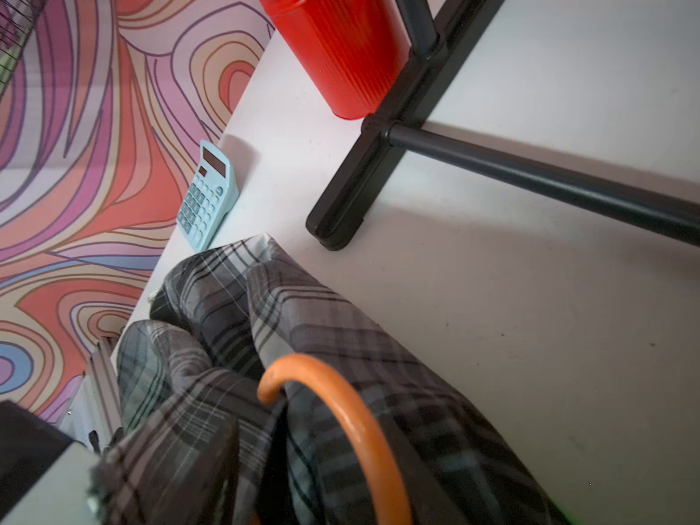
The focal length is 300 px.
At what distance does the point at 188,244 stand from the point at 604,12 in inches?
20.88

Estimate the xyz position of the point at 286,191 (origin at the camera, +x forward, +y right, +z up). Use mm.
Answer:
(380, -84, 86)

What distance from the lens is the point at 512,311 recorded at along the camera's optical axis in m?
0.229

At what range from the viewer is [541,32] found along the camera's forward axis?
0.916ft

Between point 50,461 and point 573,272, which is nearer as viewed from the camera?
point 50,461

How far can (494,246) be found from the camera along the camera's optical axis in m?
0.246

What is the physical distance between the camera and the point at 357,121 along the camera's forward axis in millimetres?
358

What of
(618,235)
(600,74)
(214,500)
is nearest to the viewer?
(214,500)

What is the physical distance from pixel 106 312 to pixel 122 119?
0.335 metres

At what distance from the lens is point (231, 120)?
0.512 m

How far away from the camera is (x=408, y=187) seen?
0.299m

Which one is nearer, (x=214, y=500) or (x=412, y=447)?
(x=214, y=500)

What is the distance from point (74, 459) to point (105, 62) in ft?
1.830

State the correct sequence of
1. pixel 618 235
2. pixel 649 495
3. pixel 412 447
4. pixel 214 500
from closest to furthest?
1. pixel 214 500
2. pixel 412 447
3. pixel 649 495
4. pixel 618 235

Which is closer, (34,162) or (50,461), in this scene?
(50,461)

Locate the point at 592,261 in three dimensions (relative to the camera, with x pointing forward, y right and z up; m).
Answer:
(0.216, 0.154, 0.001)

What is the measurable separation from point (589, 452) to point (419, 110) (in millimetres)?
271

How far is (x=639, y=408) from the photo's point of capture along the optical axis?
0.190 meters

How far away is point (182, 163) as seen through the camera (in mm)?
539

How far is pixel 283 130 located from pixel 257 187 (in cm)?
8.7

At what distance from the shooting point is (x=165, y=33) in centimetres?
45.2

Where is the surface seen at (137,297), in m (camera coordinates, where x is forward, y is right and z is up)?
(0.556, -0.435, -0.067)

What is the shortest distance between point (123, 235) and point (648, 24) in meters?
0.687
